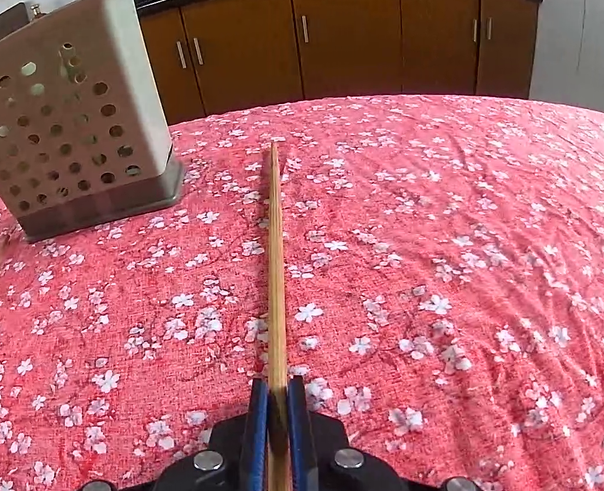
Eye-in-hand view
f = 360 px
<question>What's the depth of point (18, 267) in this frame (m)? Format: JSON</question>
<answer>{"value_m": 0.189}</answer>
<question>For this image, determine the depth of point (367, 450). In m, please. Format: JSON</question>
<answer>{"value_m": 0.102}</answer>
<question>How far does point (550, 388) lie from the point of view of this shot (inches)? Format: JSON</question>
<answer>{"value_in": 4.3}</answer>
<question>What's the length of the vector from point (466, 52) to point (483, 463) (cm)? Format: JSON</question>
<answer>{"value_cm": 159.9}</answer>
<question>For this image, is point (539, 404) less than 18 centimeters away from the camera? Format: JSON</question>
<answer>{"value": true}</answer>
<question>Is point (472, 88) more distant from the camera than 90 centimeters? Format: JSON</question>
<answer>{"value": true}</answer>
